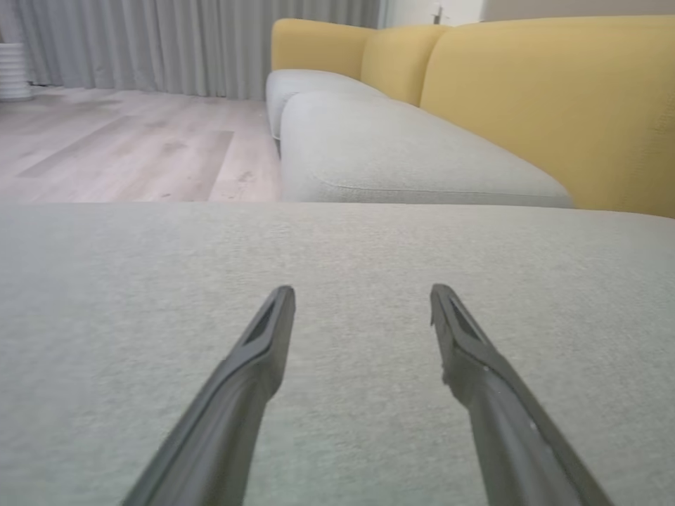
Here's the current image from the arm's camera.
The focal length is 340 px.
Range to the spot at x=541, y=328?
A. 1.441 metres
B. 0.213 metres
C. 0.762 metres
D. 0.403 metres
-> B
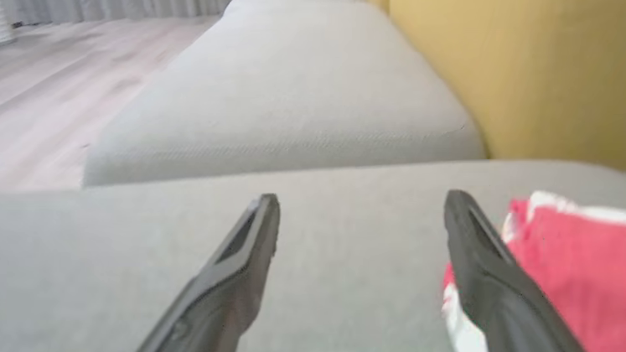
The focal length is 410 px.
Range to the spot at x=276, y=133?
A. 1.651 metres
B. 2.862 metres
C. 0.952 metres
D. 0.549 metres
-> D
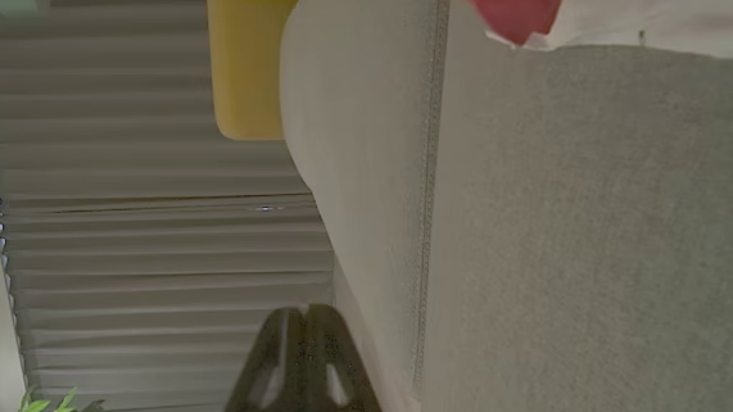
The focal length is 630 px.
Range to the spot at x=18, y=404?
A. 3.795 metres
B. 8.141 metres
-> A
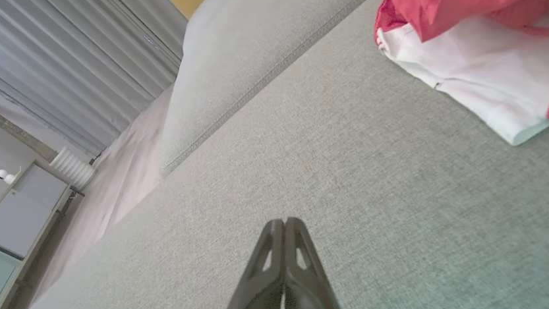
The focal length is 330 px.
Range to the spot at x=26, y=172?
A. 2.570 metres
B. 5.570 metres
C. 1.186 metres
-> A
